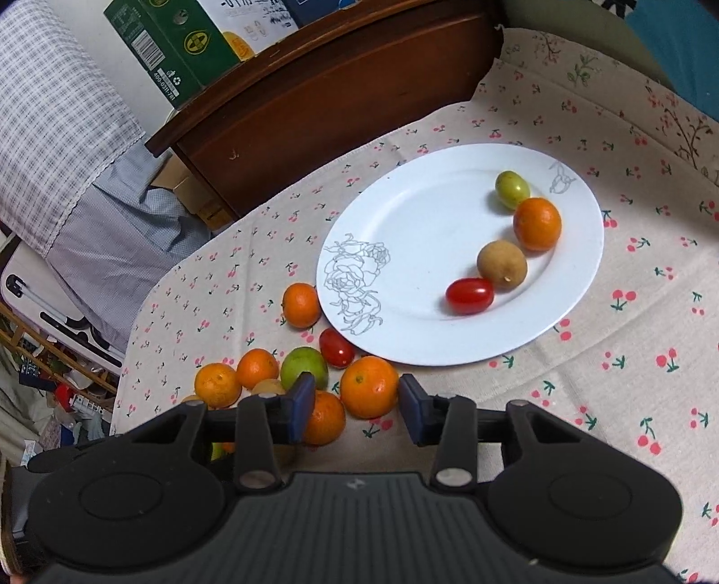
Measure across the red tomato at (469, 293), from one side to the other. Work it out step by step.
Actual size ≈ 2.0 cm
Opposite edges: (468, 277), (471, 314)
Size in pixels = √((471 - 468)² + (314 - 277)²) = 37 px
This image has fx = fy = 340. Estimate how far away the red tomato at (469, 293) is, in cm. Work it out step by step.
Distance from the camera = focal length · actual size / size in pixels = 340 · 2.0 / 37 = 18.4 cm
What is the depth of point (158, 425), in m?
0.073
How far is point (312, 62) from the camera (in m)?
0.304
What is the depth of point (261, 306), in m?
0.278
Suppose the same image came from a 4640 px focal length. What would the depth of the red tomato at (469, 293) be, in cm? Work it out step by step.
Distance from the camera = focal length · actual size / size in pixels = 4640 · 2.0 / 37 = 250.8 cm
